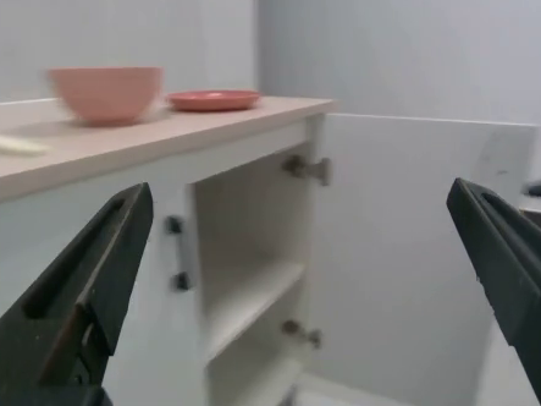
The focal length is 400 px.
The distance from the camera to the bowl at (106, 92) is 52 cm.
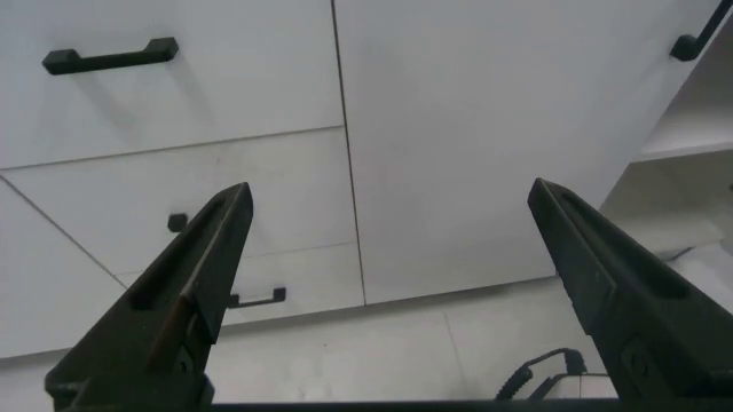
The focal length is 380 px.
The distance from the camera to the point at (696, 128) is 61 cm.
